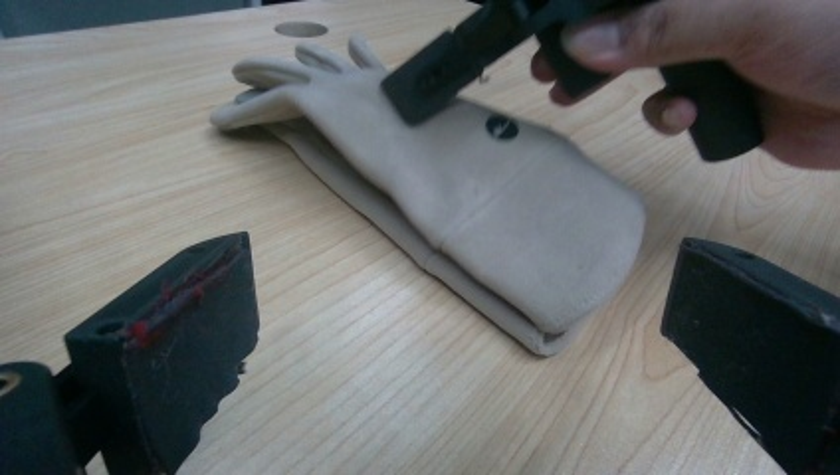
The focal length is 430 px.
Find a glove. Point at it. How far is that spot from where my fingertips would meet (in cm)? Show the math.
Where the fingertips would meet: pixel (456, 266), depth ≈ 11.4 cm
Glove: pixel (496, 208), depth ≈ 17.5 cm
Ahead = object depth - fingertip depth = 17.5 - 11.4 = 6.1 cm
Right of the fingertips ≈ 2.1 cm
Down from the fingertips ≈ -1.9 cm
Total distance = √(ahead² + right² + down²) = √(6.1² + 2.1² + (-1.9)²) = 6.7 cm
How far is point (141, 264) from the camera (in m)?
0.17
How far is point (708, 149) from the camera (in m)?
0.18
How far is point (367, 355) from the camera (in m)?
0.15
